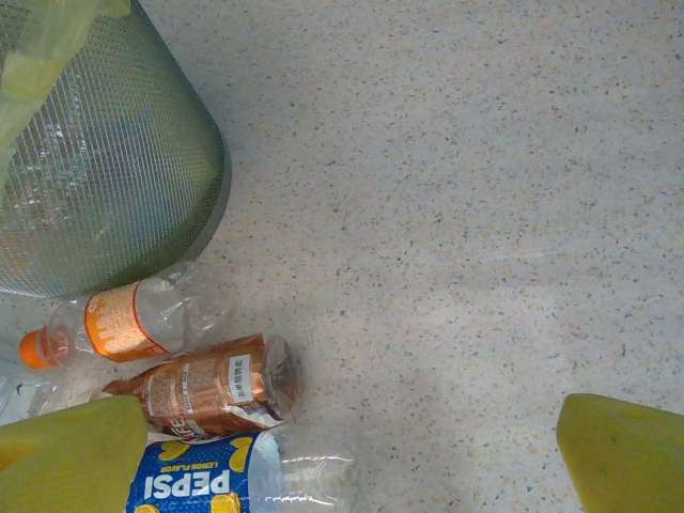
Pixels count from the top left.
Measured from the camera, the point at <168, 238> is 304 millimetres away.
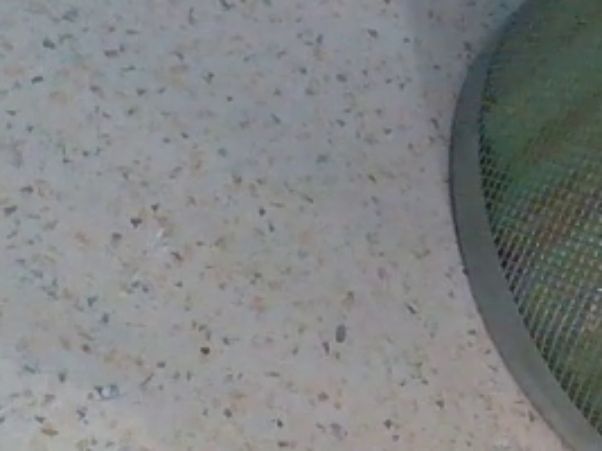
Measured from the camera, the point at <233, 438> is 229 millimetres away.
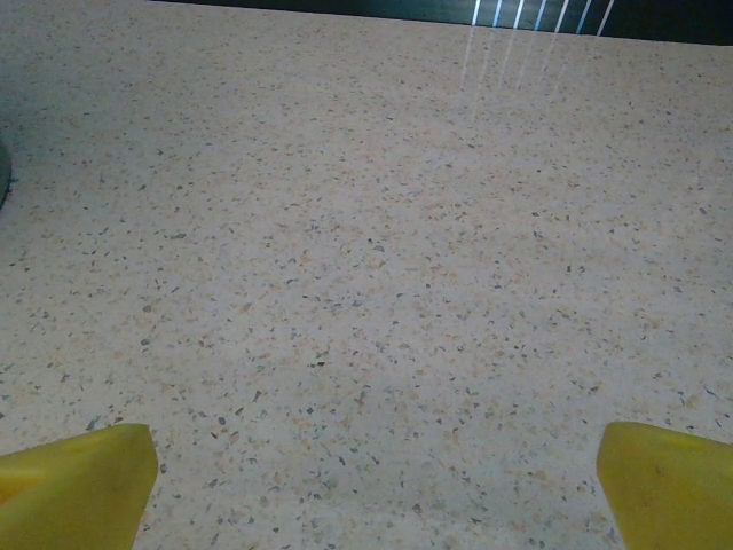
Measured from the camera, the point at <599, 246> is 231 millimetres away.
